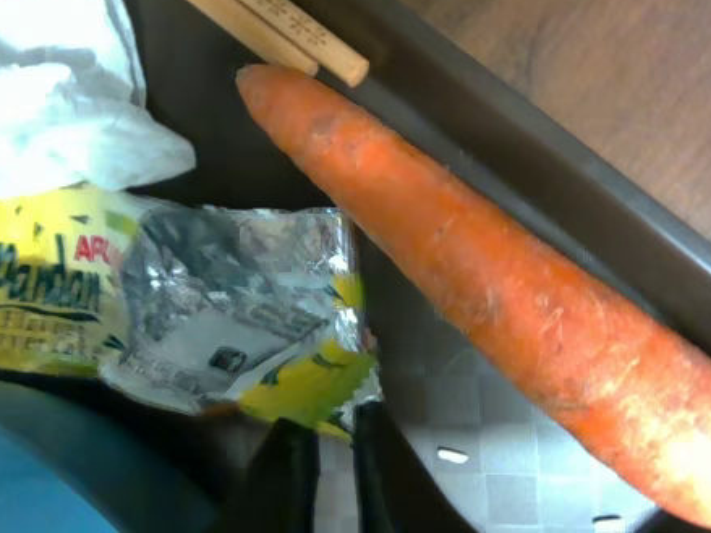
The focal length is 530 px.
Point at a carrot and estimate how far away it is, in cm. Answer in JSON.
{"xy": [510, 298], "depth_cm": 9.8}
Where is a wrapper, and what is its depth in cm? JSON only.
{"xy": [135, 316], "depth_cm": 13.2}
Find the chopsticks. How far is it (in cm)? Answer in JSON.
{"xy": [250, 8], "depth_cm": 12.7}
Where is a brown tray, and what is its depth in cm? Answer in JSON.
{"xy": [493, 438], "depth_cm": 12.5}
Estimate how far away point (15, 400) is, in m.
0.118
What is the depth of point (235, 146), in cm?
13.7
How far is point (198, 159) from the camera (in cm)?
13.9
